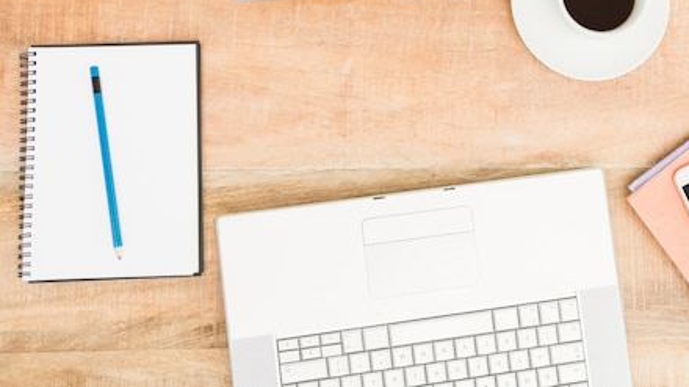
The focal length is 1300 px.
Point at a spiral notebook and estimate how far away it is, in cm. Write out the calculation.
Pixel: (111, 162)
Edges: (105, 278), (118, 46)
Apparent span = sqrt((118 - 105)**2 + (278 - 46)**2) = 232 px
True span ~ 19.9 cm
Depth = focal length * true span / apparent span = 1300 * 19.9 / 232 = 111.5 cm
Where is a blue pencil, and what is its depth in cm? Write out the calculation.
Pixel: (107, 162)
Edges: (94, 66), (121, 259)
Apparent span = sqrt((121 - 94)**2 + (259 - 66)**2) = 195 px
True span ~ 16.6 cm
Depth = focal length * true span / apparent span = 1300 * 16.6 / 195 = 110.7 cm
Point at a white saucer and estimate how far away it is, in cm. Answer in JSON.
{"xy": [561, 27], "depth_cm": 113.3}
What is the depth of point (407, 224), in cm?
112.1
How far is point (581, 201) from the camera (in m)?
1.129
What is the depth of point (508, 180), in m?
1.128
